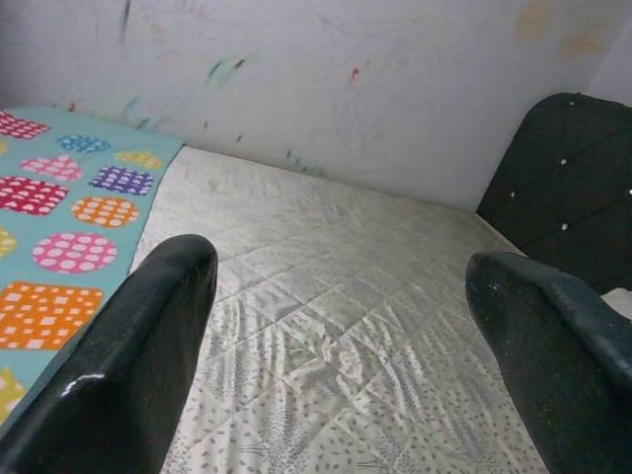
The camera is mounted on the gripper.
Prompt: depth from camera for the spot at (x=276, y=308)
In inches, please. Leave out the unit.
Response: 29.0

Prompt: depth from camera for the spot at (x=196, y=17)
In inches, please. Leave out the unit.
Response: 47.6

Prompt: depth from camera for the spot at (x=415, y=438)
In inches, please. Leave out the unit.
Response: 22.5

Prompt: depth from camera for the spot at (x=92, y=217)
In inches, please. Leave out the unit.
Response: 32.1

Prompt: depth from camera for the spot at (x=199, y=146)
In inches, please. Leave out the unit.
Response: 54.6

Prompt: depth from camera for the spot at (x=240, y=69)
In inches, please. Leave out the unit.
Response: 51.1

